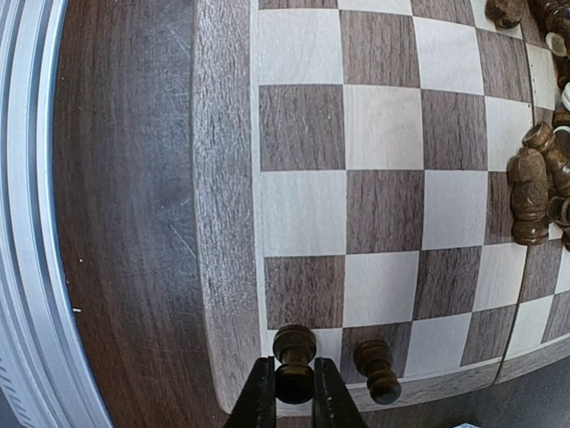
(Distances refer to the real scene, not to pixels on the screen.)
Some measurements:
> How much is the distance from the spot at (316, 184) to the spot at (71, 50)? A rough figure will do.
~15 cm
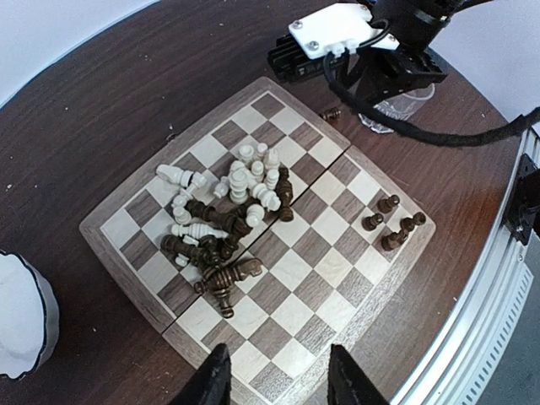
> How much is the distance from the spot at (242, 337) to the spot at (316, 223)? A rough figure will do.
~13 cm
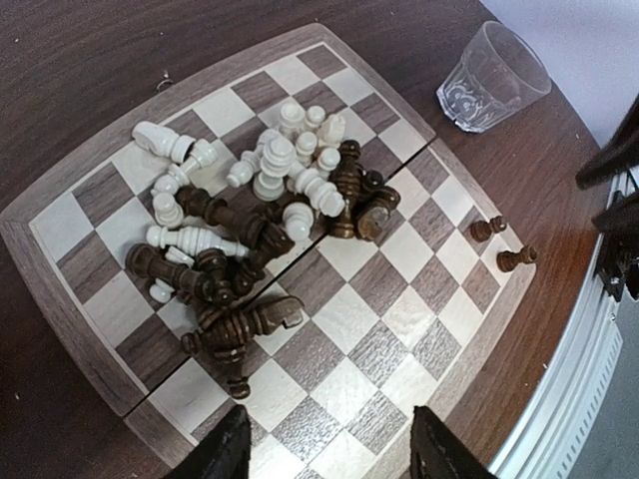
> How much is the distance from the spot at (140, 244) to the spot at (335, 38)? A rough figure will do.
~22 cm
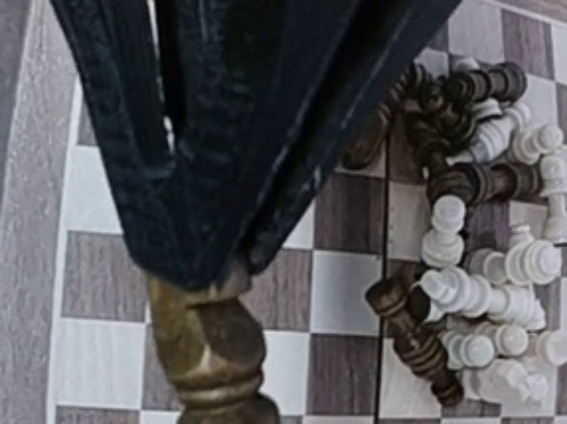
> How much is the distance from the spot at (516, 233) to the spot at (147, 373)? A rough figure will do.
~15 cm
